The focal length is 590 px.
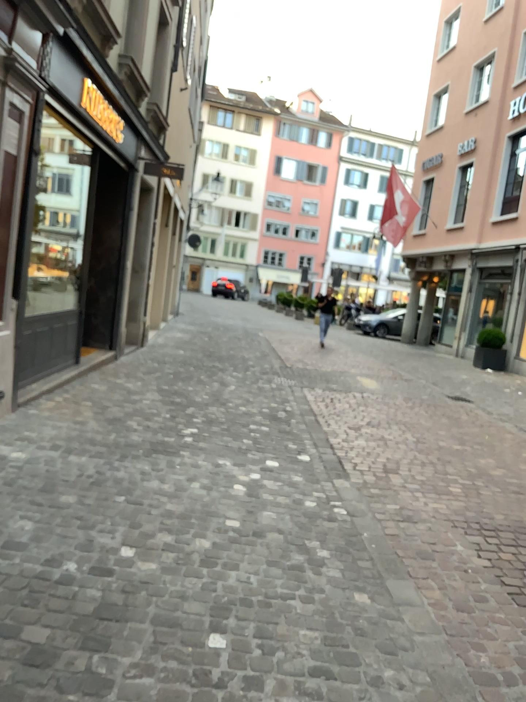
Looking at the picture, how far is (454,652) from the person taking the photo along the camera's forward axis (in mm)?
2393

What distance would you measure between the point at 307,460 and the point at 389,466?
70 centimetres

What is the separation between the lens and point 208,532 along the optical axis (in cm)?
316

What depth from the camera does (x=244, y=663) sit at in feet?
6.91

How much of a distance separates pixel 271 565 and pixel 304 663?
29.5 inches

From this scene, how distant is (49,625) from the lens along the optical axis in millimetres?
2148

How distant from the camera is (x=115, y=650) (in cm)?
206

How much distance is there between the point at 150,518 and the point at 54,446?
1.25m

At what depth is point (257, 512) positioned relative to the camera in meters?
3.56

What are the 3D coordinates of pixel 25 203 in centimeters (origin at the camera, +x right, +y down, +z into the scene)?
(-186, -110, 462)

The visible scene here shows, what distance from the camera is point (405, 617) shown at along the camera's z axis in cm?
261

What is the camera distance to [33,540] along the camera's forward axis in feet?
9.00

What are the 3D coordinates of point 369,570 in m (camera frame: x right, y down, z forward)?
(0.55, 1.16, 3.01)

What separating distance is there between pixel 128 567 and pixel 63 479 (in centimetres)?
109

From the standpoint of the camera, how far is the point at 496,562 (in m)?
3.28

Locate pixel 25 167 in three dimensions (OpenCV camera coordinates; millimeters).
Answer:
(-1829, -1355, 4539)
